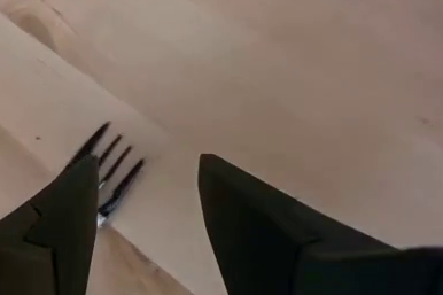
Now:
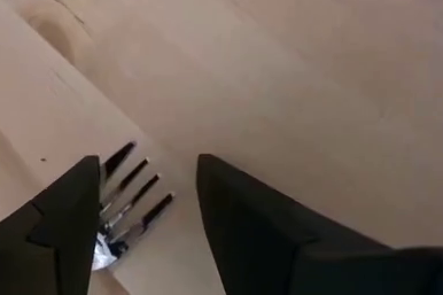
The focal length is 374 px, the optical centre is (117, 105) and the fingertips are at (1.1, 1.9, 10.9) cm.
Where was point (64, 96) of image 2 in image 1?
[51, 82]
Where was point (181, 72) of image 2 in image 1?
[154, 52]
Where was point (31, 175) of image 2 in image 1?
[27, 152]
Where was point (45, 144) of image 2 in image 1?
[39, 125]
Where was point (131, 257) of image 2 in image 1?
[122, 212]
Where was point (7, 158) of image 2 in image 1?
[2, 143]
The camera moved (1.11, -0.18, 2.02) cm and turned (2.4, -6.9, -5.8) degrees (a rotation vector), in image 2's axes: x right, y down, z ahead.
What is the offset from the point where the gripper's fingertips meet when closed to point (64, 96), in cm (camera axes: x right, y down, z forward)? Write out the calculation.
Same point in image 1: (51, 82)
Lens distortion: small
Corrected for the turn = (51, 82) rotated by (-2.4, 6.9, 5.8) degrees = (99, 94)
Disparity in x = 99 - 64 = 35 px
Pixels from centre = 99 - 117 = -18 px
Depth = (focal length · move right - pixels from centre · move ahead) / disparity = (374 · 1.11 - (-18) · 2.02) / 35 = (415.14 - (-36.36)) / 35 = 451.5 / 35 = 12.9 cm
Right of the camera = (x - centre x) · depth / focal length = (64 - 117) · 12.9 / 374 = -1.8 cm
Down from the camera = (y - centre y) · depth / focal length = (96 - 105) · 12.9 / 374 = -0.3 cm
Offset = (right, down, depth) - fingertips = (-1.8, -0.3, 12.9) - (1.1, 1.9, 10.9) = (-2.9, -2.2, 2.0) cm
Between the fingers? no
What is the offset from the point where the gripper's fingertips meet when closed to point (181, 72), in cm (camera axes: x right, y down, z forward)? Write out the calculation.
Same point in image 1: (154, 52)
Lens distortion: small
Corrected for the turn = (154, 52) rotated by (-2.4, 6.9, 5.8) degrees = (204, 73)
Disparity in x = 204 - 181 = 23 px
Pixels from centre = 204 - 117 = 87 px
Depth = (focal length · move right - pixels from centre · move ahead) / disparity = (374 · 1.11 - 87 · 2.02) / 23 = (415.14 - 175.74) / 23 = 239.4 / 23 = 10.4 cm
Right of the camera = (x - centre x) · depth / focal length = (181 - 117) · 10.4 / 374 = 1.8 cm
Down from the camera = (y - centre y) · depth / focal length = (72 - 105) · 10.4 / 374 = -0.9 cm
Offset = (right, down, depth) - fingertips = (1.8, -0.9, 10.4) - (1.1, 1.9, 10.9) = (0.7, -2.8, -0.5) cm
Between the fingers? no
